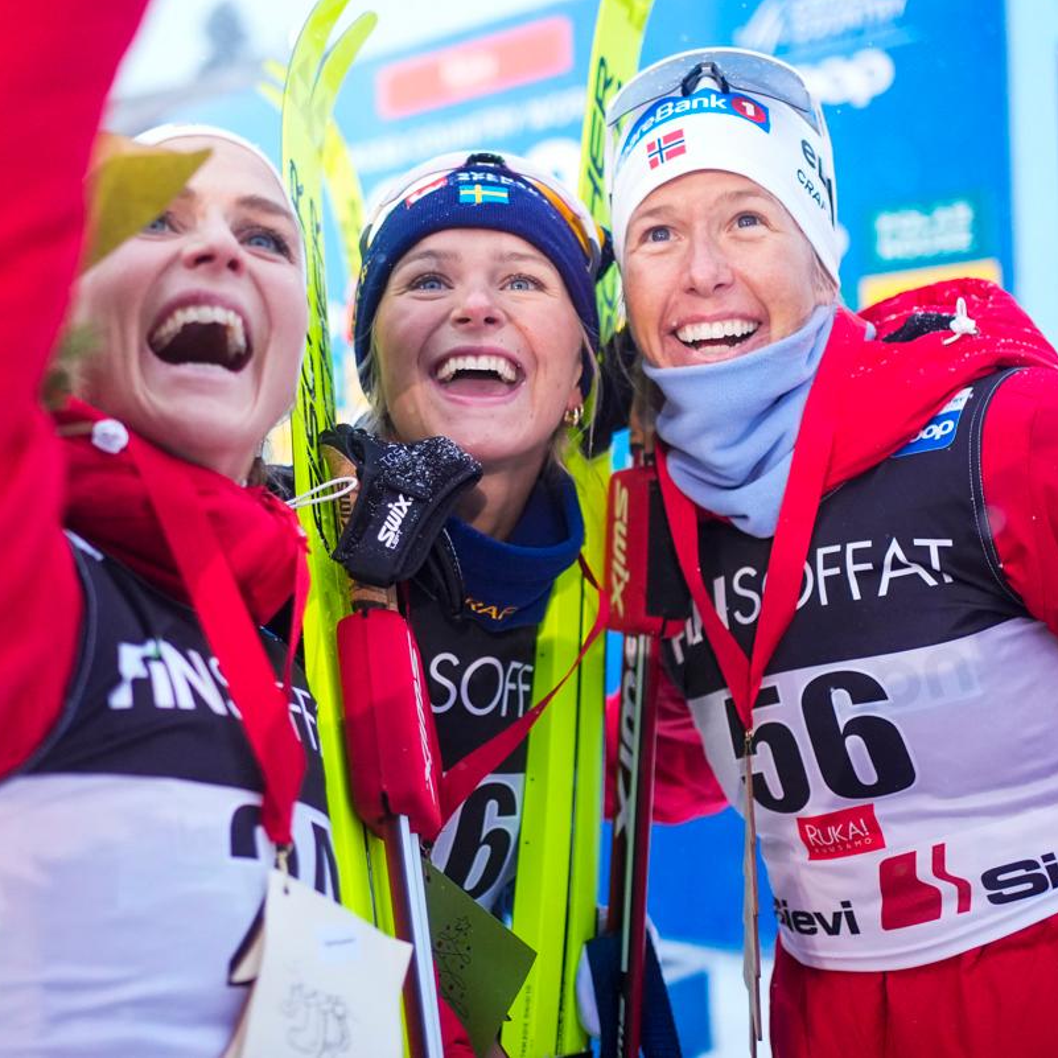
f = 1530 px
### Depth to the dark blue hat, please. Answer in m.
The dark blue hat lies at roughly 1.34 meters from the camera.

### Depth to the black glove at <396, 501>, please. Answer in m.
The black glove at <396, 501> lies at roughly 1.15 meters from the camera.

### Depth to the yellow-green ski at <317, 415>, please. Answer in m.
The yellow-green ski at <317, 415> lies at roughly 1.26 meters from the camera.

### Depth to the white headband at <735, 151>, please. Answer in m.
The white headband at <735, 151> lies at roughly 1.26 meters from the camera.

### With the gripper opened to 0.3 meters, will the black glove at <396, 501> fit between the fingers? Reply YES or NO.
YES

